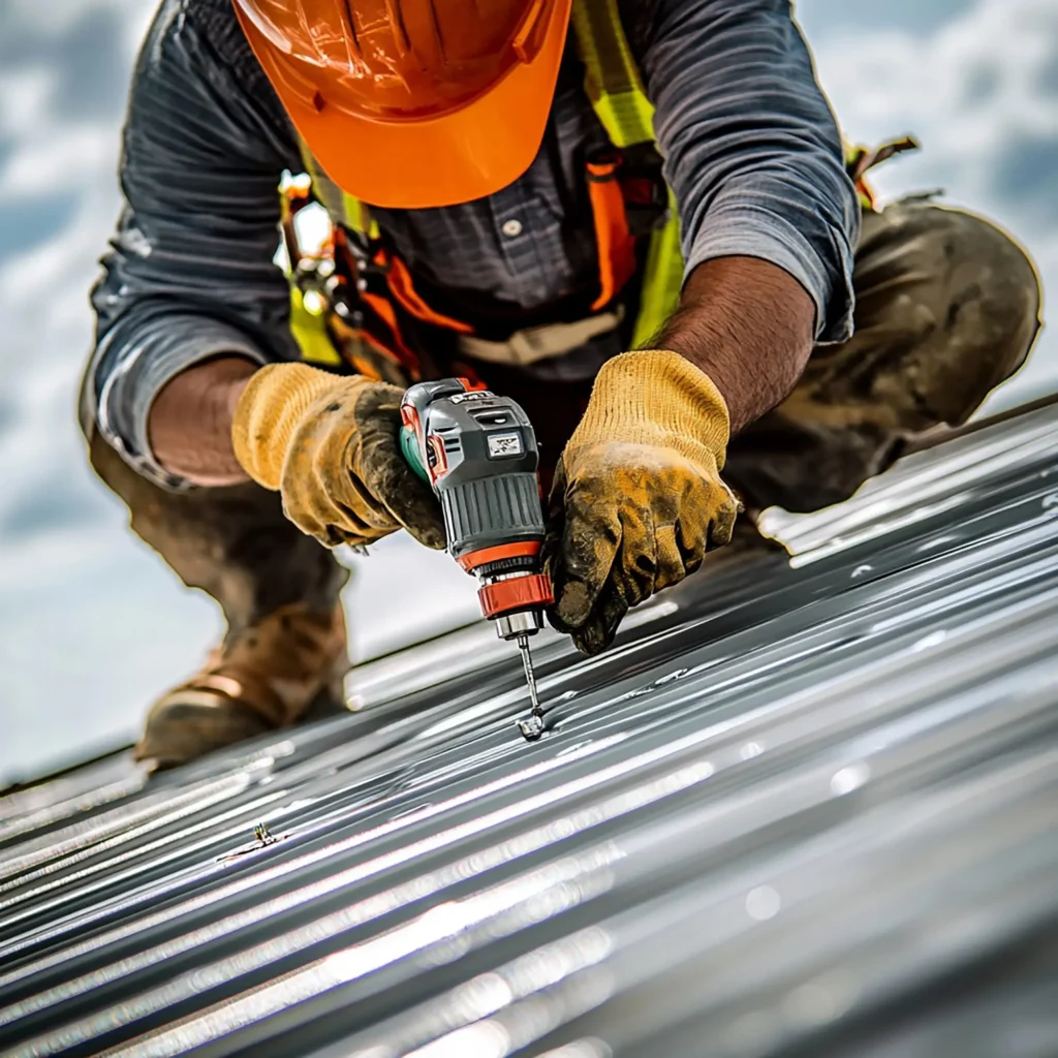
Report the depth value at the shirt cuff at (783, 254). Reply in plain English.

Approximately 1.27 meters.

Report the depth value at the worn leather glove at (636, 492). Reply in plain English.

Approximately 1.08 meters.

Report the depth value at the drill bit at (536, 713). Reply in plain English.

Approximately 1.07 meters.

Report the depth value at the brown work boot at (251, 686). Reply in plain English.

Approximately 1.75 meters.

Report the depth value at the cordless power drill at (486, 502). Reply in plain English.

Approximately 1.05 meters.

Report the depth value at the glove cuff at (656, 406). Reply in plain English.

Approximately 1.16 meters.

